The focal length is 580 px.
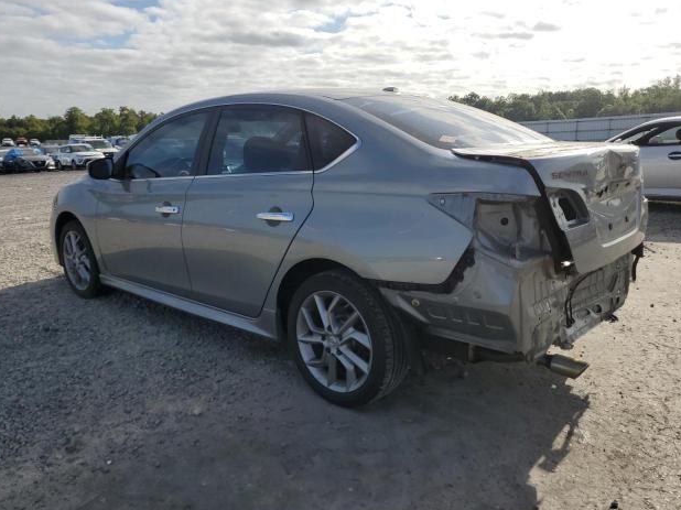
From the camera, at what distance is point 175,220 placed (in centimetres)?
411

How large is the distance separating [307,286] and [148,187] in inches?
71.2

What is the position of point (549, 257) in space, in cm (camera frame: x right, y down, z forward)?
(97, 1, 270)

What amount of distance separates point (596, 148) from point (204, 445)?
2.58m

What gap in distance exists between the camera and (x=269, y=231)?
11.3ft

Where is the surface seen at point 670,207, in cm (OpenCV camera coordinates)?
(585, -84, 1026)

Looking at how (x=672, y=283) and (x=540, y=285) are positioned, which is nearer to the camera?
(x=540, y=285)

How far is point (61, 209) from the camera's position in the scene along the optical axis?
5.46m

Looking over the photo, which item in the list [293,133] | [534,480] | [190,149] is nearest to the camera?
[534,480]

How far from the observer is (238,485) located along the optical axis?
2648 millimetres

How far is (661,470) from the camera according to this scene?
2689 mm

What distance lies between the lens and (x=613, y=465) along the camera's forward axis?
2.74 metres

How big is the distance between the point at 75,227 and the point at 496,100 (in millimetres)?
43042

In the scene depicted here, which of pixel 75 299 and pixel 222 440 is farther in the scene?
pixel 75 299

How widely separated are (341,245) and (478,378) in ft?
4.44

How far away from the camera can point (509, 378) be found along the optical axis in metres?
3.67

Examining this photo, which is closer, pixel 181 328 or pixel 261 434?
pixel 261 434

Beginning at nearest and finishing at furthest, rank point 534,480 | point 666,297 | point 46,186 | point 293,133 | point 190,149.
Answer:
1. point 534,480
2. point 293,133
3. point 190,149
4. point 666,297
5. point 46,186

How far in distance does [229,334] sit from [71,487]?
74.6 inches

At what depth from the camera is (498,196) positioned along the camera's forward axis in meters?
2.61

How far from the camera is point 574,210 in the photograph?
280 cm

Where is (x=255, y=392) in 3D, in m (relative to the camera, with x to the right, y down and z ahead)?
(-0.52, 0.84, 3.53)

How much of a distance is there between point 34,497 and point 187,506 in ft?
2.32
